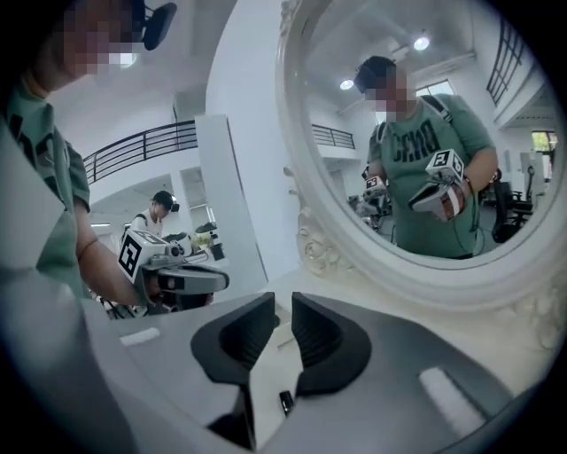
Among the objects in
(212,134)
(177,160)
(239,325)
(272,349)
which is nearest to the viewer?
(239,325)

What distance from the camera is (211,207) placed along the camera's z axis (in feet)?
2.755

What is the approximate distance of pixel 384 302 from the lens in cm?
19.5

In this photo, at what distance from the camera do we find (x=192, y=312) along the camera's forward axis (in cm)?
5.4

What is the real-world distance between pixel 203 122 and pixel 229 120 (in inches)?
7.68

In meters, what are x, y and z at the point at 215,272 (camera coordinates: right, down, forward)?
(-0.108, 0.075, 0.195)

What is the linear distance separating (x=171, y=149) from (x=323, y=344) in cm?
398.8

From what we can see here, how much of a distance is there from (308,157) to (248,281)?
99.5 centimetres

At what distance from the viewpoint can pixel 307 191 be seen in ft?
0.945

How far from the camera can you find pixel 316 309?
77 millimetres

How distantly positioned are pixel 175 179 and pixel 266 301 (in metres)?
3.369

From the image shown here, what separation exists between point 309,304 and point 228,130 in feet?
3.808

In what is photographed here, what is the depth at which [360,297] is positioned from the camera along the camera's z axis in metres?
0.245

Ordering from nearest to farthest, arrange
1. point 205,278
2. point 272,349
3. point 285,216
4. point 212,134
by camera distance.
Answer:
point 205,278
point 272,349
point 285,216
point 212,134

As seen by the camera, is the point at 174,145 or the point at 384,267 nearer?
the point at 384,267

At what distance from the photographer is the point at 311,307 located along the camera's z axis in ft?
0.263

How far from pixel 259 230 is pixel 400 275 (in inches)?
31.52

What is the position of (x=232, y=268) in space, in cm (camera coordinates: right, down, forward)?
(-38.0, 31.6, 94.0)

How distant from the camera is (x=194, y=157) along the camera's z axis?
247.5 cm

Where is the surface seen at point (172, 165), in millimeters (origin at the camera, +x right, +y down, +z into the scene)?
(-2433, -1330, 2283)

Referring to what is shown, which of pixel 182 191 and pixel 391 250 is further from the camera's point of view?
pixel 182 191

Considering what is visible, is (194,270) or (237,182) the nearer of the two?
(194,270)

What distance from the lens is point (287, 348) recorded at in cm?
25.5
